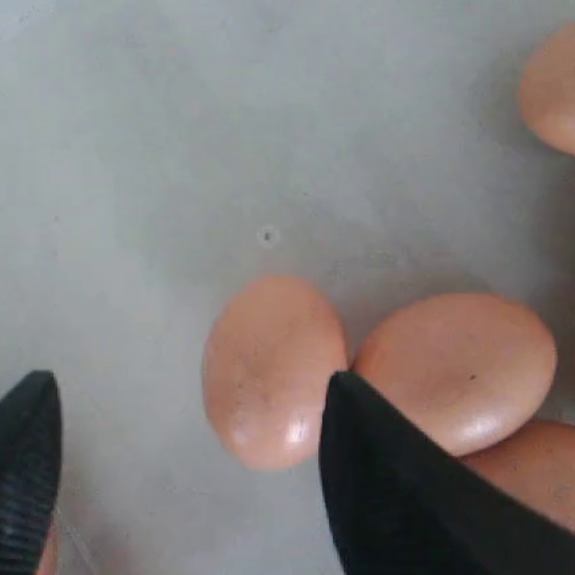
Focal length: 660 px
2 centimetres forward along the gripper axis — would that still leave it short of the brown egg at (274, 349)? Yes
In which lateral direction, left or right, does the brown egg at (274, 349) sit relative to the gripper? Pretty sure it's right.
